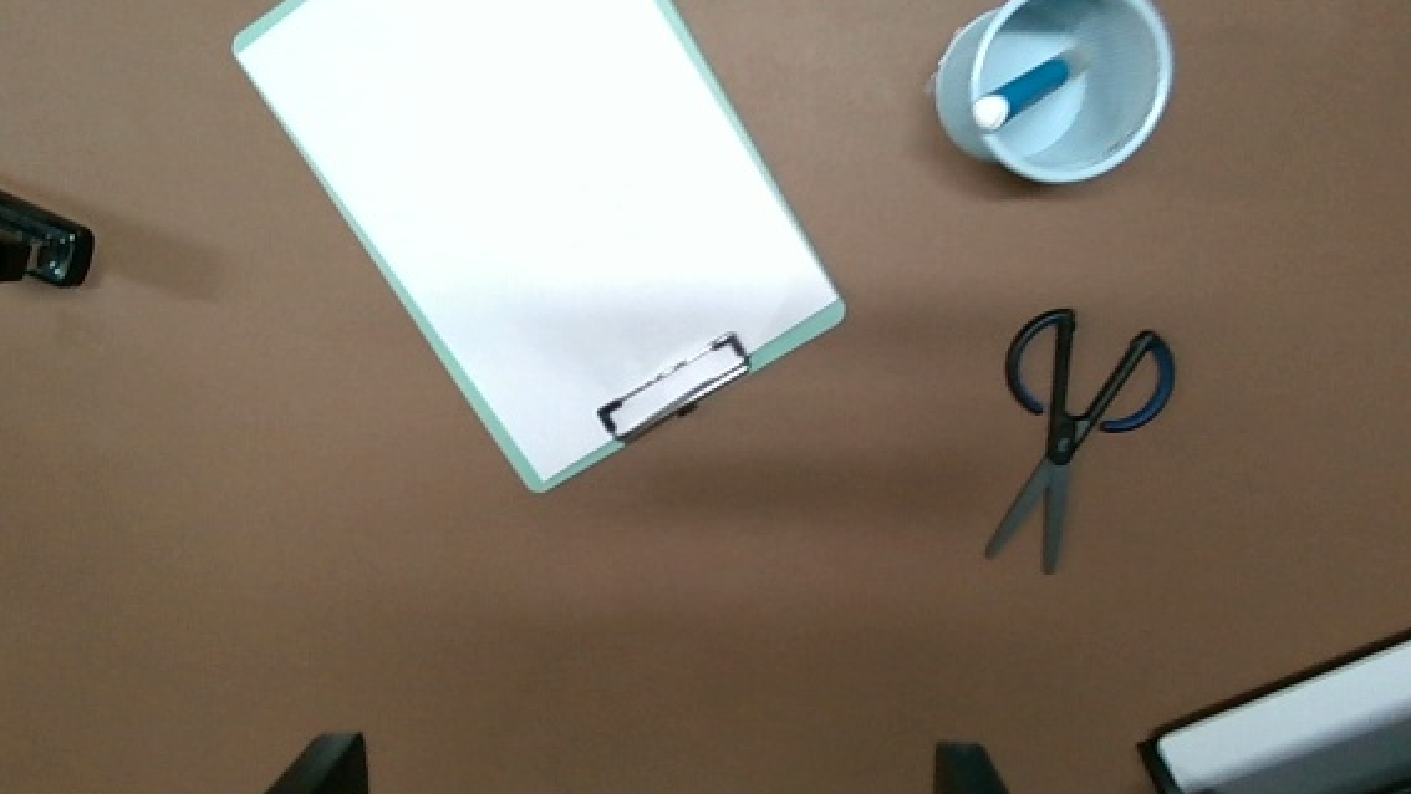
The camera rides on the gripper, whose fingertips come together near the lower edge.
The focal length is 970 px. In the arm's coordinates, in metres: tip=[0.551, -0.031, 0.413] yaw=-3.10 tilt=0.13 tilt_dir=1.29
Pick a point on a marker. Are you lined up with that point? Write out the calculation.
Marker: at (1021, 90)
Going straight down, the gripper lands at: (726, 347)
Error right in the picture ≈ 0.142 m
Error up in the picture ≈ 0.134 m
Picture right, in the arm's axes = (cos(yaw), sin(yaw)) = (cos(-3.10), sin(-3.10)) = (-0.999, -0.042)
Picture up, in the arm's axes = (-sin(yaw), cos(yaw)) = (0.042, -0.999)
Move = error right × picture right + error up × picture up = 0.142 × (-0.999, -0.042) + 0.134 × (0.042, -0.999) = (-0.136, -0.140) m
Goal = tip + move = (0.551, -0.031) + (-0.136, -0.140) = (0.415, -0.171) m
Length of the move = √((-0.136)² + (-0.140)²) = 0.195 m
Lined up (within 0.02 m)? 0.195 ≥ 0.02, so no
